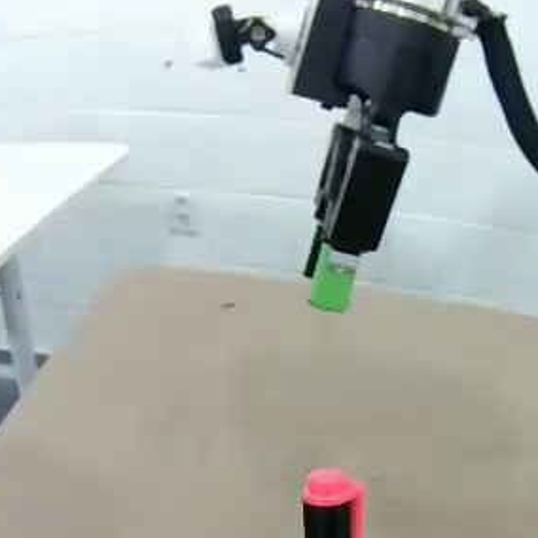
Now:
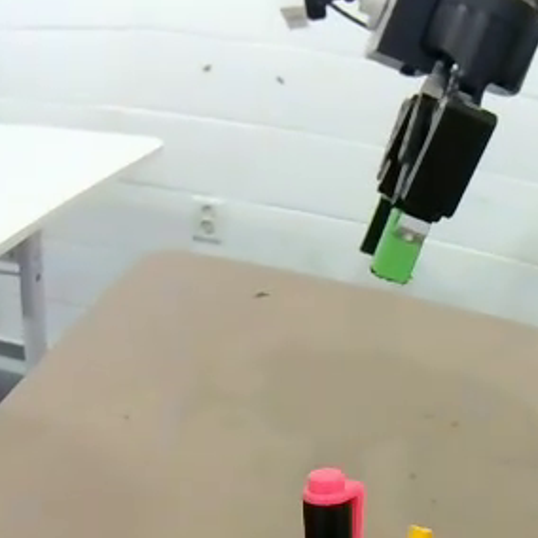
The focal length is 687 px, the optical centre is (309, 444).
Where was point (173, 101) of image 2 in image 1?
[138, 99]
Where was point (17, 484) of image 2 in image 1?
[12, 522]
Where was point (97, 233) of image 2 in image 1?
[77, 236]
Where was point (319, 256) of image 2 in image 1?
[292, 241]
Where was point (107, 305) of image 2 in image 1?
[82, 332]
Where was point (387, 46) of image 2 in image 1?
[302, 86]
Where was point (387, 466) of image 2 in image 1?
[355, 471]
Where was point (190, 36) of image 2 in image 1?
[148, 34]
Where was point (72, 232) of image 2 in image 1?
[52, 236]
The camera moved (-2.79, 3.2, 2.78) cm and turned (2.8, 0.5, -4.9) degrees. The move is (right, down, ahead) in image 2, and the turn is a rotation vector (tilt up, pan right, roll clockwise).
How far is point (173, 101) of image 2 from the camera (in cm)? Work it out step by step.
Same point in image 1: (138, 99)
Lens distortion: too large to triangulate
Depth by eye ≈ 147.9 cm
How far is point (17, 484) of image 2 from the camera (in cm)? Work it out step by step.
Same point in image 1: (12, 522)
Lens distortion: too large to triangulate
Depth by eye ≈ 41.5 cm
